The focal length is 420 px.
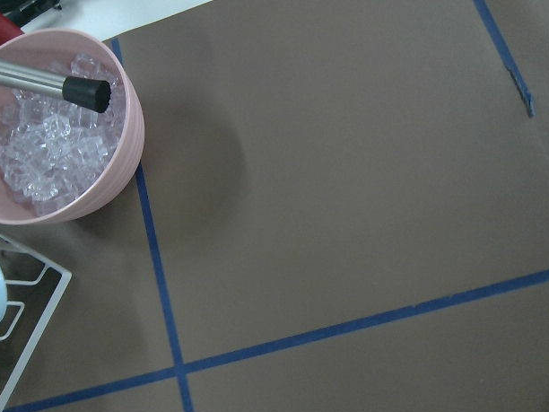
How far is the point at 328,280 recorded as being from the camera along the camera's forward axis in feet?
1.292

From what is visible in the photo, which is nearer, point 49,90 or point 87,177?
point 49,90

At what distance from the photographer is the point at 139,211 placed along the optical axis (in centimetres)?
43.2

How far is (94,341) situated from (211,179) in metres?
0.202

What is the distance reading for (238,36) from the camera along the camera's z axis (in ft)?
1.458

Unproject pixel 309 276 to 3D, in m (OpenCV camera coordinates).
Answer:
(0.033, 0.068, 0.397)

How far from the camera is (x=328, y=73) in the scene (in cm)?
42.3

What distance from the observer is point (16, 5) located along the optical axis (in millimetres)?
485

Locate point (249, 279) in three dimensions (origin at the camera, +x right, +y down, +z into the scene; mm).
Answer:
(-24, 72, 405)

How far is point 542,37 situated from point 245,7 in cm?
29.4

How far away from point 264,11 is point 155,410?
0.420 m

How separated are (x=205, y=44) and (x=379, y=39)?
18.0 centimetres

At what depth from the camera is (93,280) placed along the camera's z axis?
42.9 centimetres

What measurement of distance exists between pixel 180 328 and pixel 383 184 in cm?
24.1

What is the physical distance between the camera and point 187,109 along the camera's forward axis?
1.445ft

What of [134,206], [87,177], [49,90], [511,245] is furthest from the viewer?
[134,206]

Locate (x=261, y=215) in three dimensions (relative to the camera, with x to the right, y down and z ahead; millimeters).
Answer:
(-13, 10, 412)

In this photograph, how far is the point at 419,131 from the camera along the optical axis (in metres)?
0.401

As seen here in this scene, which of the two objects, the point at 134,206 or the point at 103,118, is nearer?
the point at 103,118

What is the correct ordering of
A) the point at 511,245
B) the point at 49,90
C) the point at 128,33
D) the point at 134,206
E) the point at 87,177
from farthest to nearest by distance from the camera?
the point at 128,33 → the point at 134,206 → the point at 87,177 → the point at 511,245 → the point at 49,90

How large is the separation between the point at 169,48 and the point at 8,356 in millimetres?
367

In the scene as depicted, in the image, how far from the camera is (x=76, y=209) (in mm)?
359
